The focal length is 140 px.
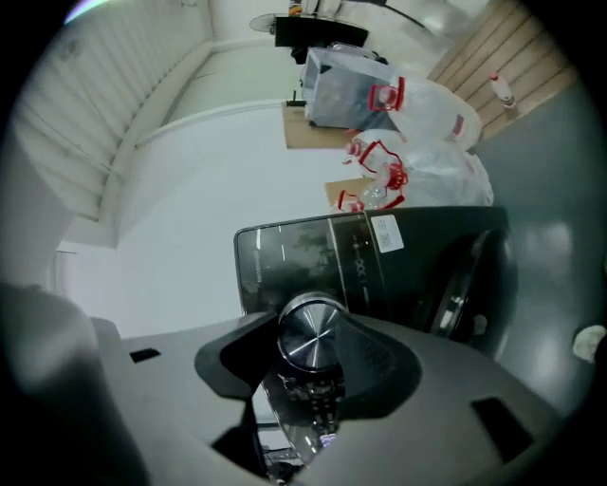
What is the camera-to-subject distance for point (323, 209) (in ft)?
3.08

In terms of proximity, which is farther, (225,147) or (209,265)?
(225,147)

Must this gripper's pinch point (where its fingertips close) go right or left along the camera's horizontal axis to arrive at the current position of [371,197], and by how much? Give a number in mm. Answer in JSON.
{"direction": "right", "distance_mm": 301}

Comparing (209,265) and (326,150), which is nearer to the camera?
(209,265)

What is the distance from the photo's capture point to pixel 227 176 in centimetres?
88.8

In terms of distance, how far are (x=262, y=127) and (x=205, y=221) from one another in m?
0.88

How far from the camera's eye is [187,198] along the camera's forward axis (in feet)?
2.71

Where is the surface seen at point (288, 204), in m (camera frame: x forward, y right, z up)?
(0.917, -0.113, 0.249)

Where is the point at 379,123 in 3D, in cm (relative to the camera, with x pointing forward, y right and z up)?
(95.8, 64.5, 103.9)

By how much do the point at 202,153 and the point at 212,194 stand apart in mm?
421

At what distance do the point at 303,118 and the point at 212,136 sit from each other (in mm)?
779

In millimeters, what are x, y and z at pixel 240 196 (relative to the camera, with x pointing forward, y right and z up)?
(881, -436, 303)

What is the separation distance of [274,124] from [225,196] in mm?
751

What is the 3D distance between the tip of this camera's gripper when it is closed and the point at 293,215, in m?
0.84

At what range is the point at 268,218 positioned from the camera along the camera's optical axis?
88.7 cm

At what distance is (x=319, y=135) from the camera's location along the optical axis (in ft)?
3.25

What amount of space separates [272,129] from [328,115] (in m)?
0.46

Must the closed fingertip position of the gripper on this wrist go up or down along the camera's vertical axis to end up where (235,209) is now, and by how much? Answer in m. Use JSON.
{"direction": "up", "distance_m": 0.270}

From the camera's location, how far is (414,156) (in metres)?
0.31

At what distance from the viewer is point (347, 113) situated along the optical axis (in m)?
0.87

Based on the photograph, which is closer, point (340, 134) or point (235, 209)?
point (235, 209)

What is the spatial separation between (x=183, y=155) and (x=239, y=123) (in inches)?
21.39

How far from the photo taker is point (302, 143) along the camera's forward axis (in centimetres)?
97.4

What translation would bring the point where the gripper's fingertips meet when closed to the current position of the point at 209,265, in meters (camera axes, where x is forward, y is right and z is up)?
(0.692, -0.604, -0.091)

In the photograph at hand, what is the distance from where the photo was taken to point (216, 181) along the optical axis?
873mm
